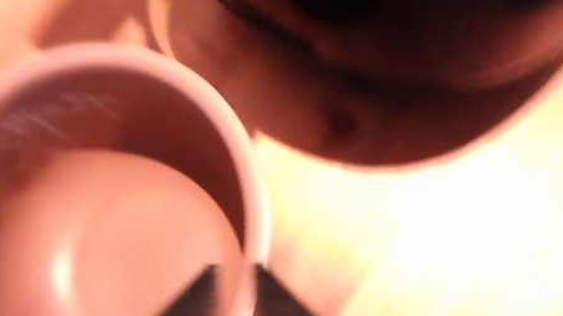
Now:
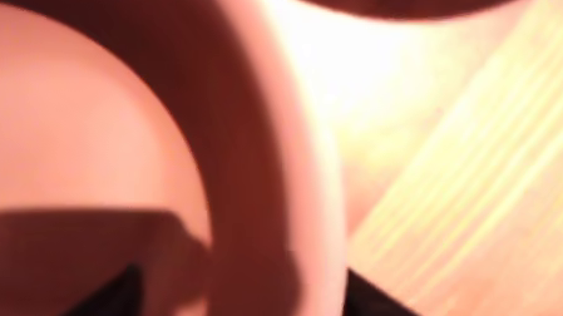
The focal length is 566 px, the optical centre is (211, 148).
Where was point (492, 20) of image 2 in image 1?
[439, 171]
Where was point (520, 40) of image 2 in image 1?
[460, 184]
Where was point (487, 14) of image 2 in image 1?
[435, 167]
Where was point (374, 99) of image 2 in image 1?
[360, 220]
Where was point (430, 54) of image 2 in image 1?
[398, 192]
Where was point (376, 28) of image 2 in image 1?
[361, 175]
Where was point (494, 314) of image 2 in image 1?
out of view
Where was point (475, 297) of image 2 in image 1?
out of view
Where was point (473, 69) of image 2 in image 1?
[427, 203]
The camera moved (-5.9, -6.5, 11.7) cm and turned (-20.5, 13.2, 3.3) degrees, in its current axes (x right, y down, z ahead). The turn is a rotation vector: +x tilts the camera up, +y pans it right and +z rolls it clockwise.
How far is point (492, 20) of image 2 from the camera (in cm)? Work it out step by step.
Match in image 1: (439, 171)
Lens distortion: small
Without the rotation = (439, 171) rotated by (20.5, -13.2, -3.3) degrees = (300, -43)
Shift in x = 300 − 492 = -192 px
Pixels from centre = 300 − 211 = 89 px
Depth = (focal length × move right − pixels from centre × move ahead) ÷ shift = (566 × (-5.9) − 89 × 11.7) ÷ (-192) = (-3339.4 − 1041.3) ÷ (-192) = -4380.7 ÷ (-192) = 22.8 cm
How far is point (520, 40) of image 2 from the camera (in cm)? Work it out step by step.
Match in image 1: (460, 184)
Lens distortion: small
Without the rotation = (460, 184) rotated by (20.5, -13.2, -3.3) degrees = (319, -30)
Shift in x = 319 − 520 = -201 px
Pixels from centre = 319 − 211 = 108 px
Depth = (focal length × move right − pixels from centre × move ahead) ÷ shift = (566 × (-5.9) − 108 × 11.7) ÷ (-201) = (-3339.4 − 1263.6) ÷ (-201) = -4603 ÷ (-201) = 22.9 cm
